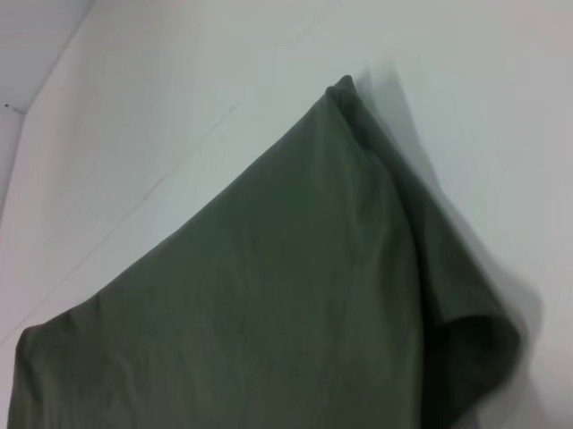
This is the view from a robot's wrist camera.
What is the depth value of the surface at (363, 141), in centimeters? 29.3
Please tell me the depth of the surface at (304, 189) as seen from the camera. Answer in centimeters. 32.8
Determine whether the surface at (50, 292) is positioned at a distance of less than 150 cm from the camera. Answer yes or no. Yes
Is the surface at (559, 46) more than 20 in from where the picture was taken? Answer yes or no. No
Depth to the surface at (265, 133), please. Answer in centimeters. 39.6
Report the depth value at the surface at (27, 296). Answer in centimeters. 74.5
